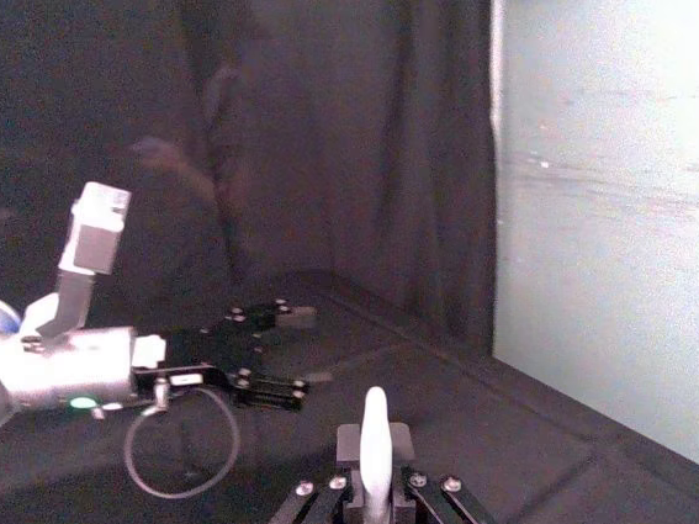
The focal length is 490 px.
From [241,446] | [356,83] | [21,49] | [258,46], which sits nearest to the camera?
[241,446]

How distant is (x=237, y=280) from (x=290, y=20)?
418 mm

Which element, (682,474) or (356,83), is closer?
(682,474)

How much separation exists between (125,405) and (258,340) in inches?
4.53

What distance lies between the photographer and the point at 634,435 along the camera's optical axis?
0.441m

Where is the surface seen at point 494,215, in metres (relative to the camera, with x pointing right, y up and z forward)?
(0.262, 0.085, 0.881)

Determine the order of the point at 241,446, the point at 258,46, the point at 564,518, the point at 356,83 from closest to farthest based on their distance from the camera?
the point at 564,518, the point at 241,446, the point at 258,46, the point at 356,83

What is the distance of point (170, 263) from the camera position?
2.504 ft

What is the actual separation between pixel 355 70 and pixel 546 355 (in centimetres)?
60.1

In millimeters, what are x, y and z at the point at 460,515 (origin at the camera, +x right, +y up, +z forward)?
(27, -61, 117)

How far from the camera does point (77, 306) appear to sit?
0.309 meters

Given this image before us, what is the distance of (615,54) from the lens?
651 millimetres

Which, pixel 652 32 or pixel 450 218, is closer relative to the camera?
pixel 652 32

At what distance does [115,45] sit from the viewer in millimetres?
640

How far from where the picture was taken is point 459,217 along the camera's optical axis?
88.6cm

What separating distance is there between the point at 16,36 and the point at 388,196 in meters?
0.587

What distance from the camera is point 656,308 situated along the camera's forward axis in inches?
27.56

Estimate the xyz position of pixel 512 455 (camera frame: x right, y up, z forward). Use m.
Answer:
(0.145, -0.173, 0.436)

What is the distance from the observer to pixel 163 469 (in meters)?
0.428

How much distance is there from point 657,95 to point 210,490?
68.8cm

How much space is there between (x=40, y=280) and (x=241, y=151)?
1.156 ft

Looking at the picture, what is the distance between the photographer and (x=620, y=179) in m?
0.690

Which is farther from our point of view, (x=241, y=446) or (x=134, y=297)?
(x=134, y=297)
